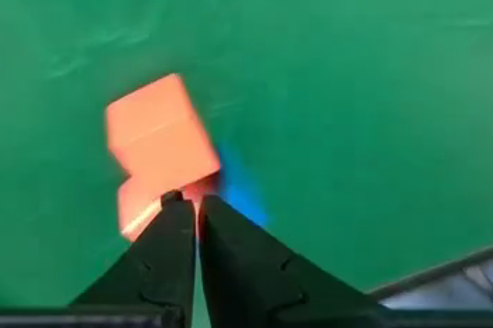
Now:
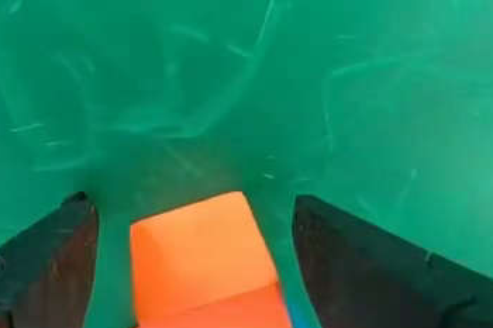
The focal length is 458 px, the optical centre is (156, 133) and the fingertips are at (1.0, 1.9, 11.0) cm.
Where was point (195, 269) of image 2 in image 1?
[145, 121]
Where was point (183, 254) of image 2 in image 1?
[141, 111]
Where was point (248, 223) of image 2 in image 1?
[179, 88]
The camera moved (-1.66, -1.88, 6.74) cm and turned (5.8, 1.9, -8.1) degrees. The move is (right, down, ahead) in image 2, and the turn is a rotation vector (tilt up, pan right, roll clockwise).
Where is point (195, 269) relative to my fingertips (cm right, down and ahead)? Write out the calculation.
Same point in image 1: (145, 121)
Lens distortion: small
Without the rotation = (145, 121) rotated by (-5.8, -1.9, 8.1) degrees = (128, 165)
Shift in y = 165 - 269 = -104 px
Pixels from centre = 165 - 133 = 32 px
Depth = (focal length * move down - pixels from centre * move ahead) / shift = (458 * (-1.88) - 32 * 6.74) / (-104) = (-861.04 - 215.68) / (-104) = -1076.72 / (-104) = 10.4 cm
Right of the camera = (x - centre x) * depth / focal length = (195 - 156) * 10.4 / 458 = 0.9 cm
Down from the camera = (y - centre y) * depth / focal length = (269 - 133) * 10.4 / 458 = 3.1 cm
From the fingertips = (right, down, depth) - fingertips = (0.9, 3.1, 10.4) - (1.0, 1.9, 11.0) = (-0.1, 1.2, -0.6) cm
If I closed now, would that point be between the fingertips? yes
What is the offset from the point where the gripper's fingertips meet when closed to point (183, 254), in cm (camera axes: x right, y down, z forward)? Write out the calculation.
Same point in image 1: (141, 111)
Lens distortion: small
Without the rotation = (141, 111) rotated by (-5.8, -1.9, 8.1) degrees = (126, 154)
Shift in y = 154 - 254 = -100 px
Pixels from centre = 154 - 133 = 21 px
Depth = (focal length * move down - pixels from centre * move ahead) / shift = (458 * (-1.88) - 21 * 6.74) / (-100) = (-861.04 - 141.54) / (-100) = -1002.58 / (-100) = 10.0 cm
Right of the camera = (x - centre x) * depth / focal length = (183 - 156) * 10.0 / 458 = 0.6 cm
Down from the camera = (y - centre y) * depth / focal length = (254 - 133) * 10.0 / 458 = 2.6 cm
From the fingertips = (right, down, depth) - fingertips = (0.6, 2.6, 10.0) - (1.0, 1.9, 11.0) = (-0.4, 0.7, -1.0) cm
If I closed now, would that point be between the fingertips? yes
